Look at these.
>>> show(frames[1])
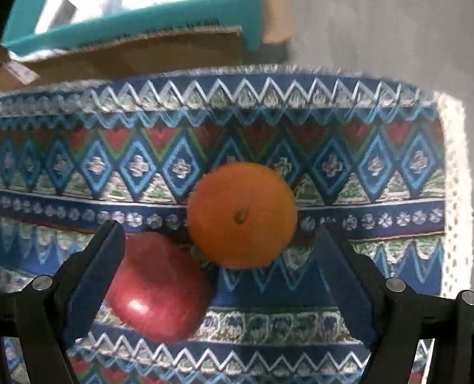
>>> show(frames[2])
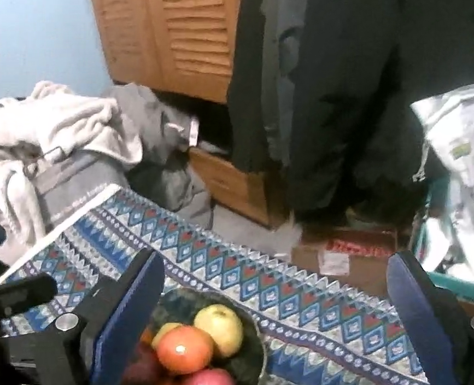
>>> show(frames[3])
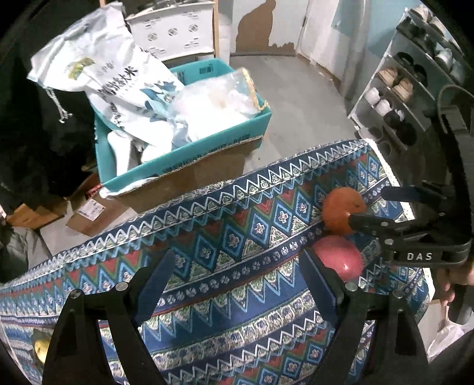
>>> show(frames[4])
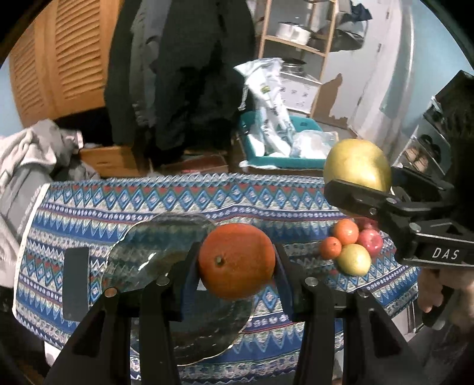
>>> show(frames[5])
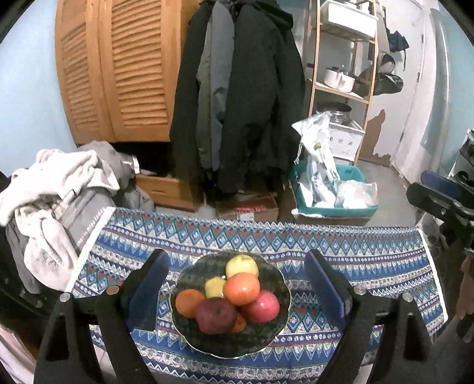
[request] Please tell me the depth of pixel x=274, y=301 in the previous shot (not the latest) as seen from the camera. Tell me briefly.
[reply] The camera is 254 millimeters from pixel x=274, y=301 in the previous shot (not the latest).
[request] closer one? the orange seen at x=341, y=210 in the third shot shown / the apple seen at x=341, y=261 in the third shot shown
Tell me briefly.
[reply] It looks like the apple is nearer.
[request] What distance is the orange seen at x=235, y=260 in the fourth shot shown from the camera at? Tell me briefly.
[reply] Close to 85 millimeters.
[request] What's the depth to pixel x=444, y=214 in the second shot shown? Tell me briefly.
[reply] Pixel x=444, y=214 in the second shot shown sits about 534 millimeters away.
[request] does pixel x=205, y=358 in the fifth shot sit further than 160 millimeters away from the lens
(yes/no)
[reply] Yes.
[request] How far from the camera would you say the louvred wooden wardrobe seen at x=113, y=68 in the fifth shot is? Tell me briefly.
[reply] Approximately 522 millimeters.
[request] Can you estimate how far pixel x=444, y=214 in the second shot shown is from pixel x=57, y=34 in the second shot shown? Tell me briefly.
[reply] Close to 1308 millimeters.
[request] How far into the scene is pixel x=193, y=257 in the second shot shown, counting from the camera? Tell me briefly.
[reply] Maybe 573 millimeters.
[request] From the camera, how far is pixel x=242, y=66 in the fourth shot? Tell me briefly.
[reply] I'd estimate 397 millimeters.
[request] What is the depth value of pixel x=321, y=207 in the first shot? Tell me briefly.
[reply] About 202 millimeters from the camera.
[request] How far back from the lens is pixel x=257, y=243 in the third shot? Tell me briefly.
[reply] Depth: 221 millimeters.
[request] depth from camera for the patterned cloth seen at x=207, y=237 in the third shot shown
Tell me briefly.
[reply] It's 208 millimeters away.
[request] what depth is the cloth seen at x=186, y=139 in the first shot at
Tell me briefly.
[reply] It's 204 millimeters away.
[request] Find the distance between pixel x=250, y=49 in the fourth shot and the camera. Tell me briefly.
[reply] 473 millimeters, roughly.
